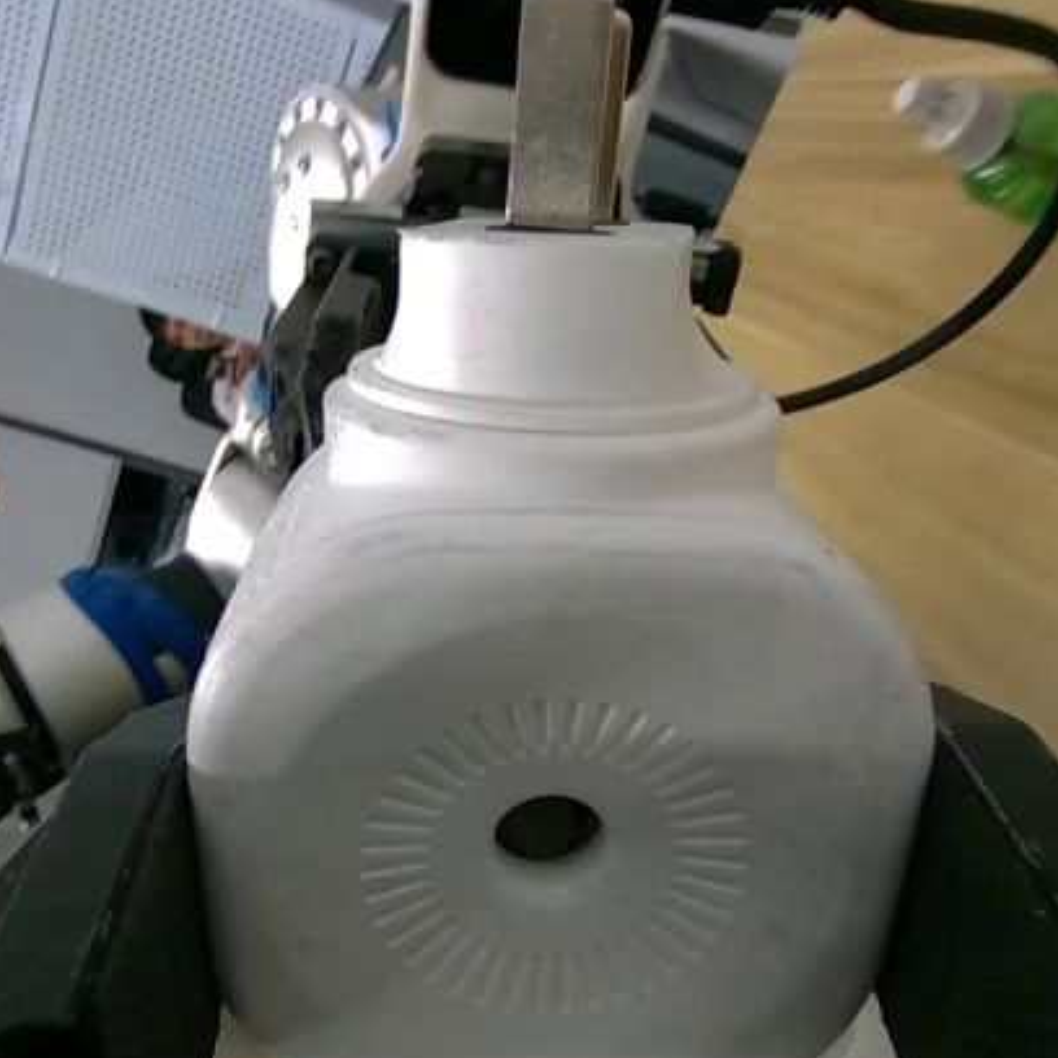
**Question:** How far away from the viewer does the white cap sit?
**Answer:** ~38.2 centimetres.

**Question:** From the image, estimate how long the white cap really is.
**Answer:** ~4.4 centimetres.

